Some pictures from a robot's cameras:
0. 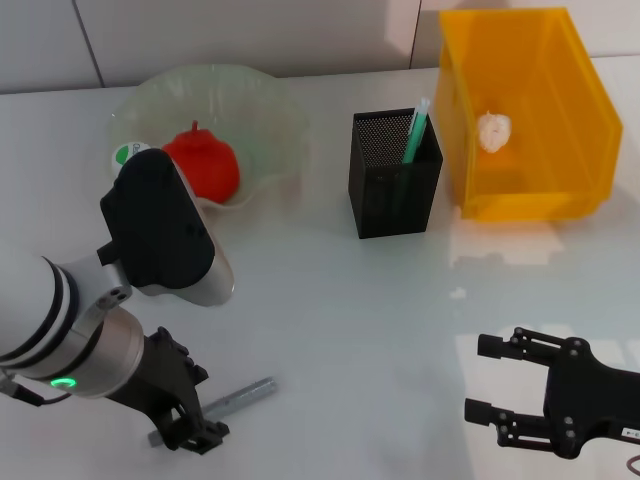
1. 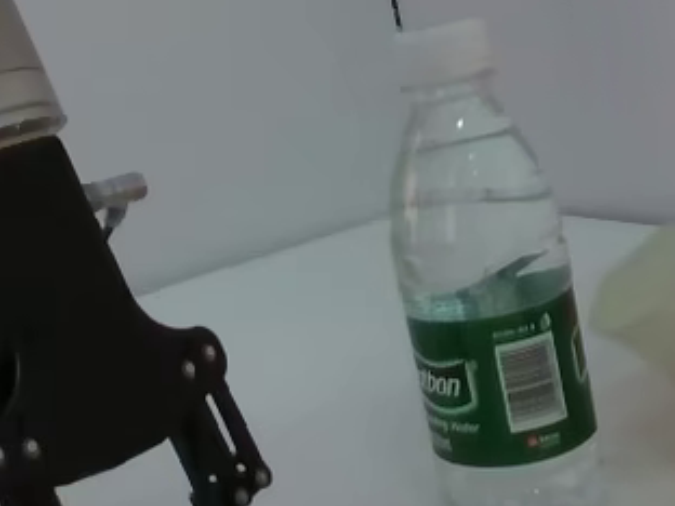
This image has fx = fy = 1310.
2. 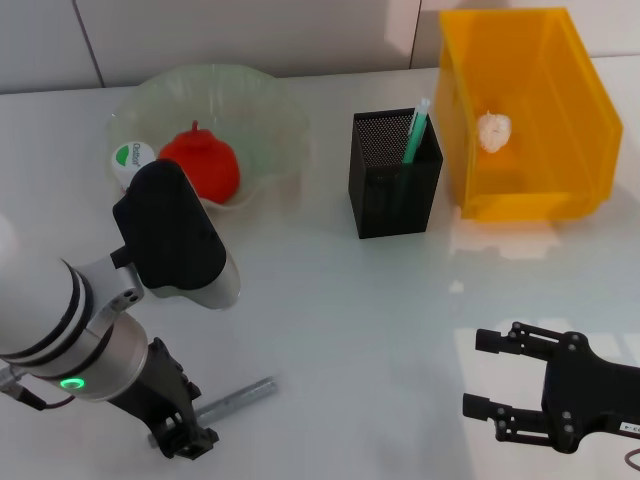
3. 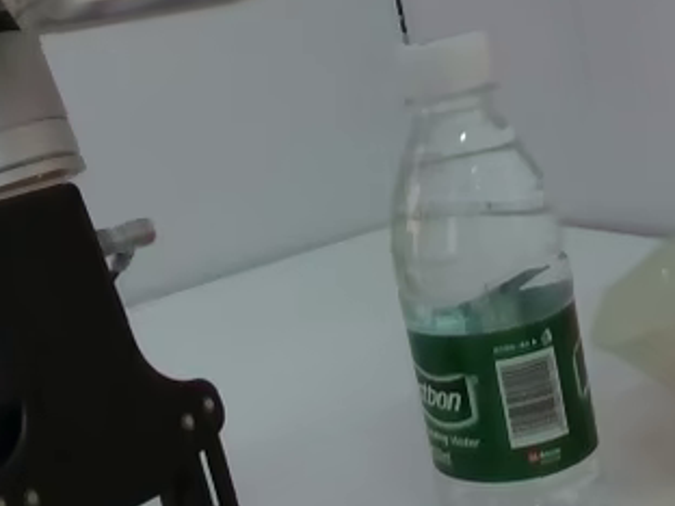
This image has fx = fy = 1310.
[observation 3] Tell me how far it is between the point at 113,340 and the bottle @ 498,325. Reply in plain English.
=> The point at 113,340 and the bottle @ 498,325 sit about 0.140 m from each other.
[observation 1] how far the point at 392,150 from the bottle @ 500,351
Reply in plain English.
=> A string stretched from the point at 392,150 to the bottle @ 500,351 would measure 0.599 m.
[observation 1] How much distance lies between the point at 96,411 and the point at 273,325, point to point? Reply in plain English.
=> The straight-line distance between the point at 96,411 and the point at 273,325 is 0.452 m.
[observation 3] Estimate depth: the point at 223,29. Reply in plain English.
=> From where the picture was taken, the point at 223,29 is about 0.943 m away.
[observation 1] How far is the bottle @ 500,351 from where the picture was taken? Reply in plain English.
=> The distance between the camera and the bottle @ 500,351 comes out to 0.440 m.
